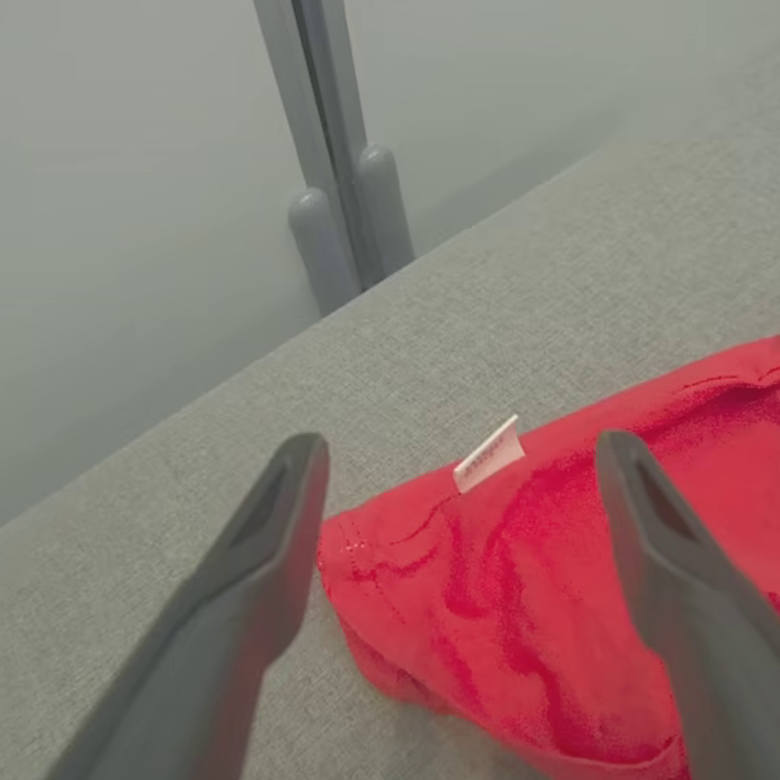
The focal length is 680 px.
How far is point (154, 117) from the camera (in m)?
0.42
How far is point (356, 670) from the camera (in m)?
0.20
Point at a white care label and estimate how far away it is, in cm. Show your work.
Pixel: (500, 451)
Endpoints: (458, 489), (518, 435)
Size in pixels = √((518 - 458)² + (489 - 435)²) = 81 px
Actual size ≈ 2.7 cm
Distance = focal length × actual size / size in pixels = 680 × 2.7 / 81 = 22.7 cm
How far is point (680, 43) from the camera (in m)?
0.79
